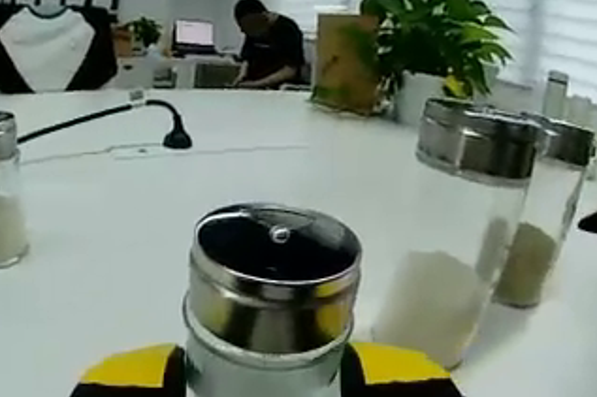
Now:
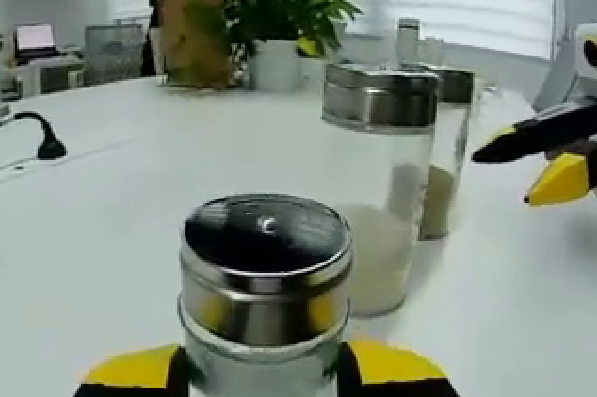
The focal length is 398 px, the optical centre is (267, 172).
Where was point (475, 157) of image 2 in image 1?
[581, 224]
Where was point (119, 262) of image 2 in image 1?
hidden
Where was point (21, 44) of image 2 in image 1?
[179, 37]
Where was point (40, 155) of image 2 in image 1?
[166, 143]
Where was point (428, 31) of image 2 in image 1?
[576, 88]
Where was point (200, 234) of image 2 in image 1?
moved
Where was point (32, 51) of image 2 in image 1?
[190, 46]
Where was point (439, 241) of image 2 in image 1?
[524, 312]
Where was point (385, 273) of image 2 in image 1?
[451, 332]
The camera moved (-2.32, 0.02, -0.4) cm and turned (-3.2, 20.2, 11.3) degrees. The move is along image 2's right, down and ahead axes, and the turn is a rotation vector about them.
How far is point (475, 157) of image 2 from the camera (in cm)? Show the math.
In image 1: (581, 224)
Lens distortion: too large to triangulate
Depth by eye ≈ 30.8 cm
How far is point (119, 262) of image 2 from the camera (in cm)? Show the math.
In image 1: hidden, so can't triangulate
Depth by eye ≈ 23.3 cm
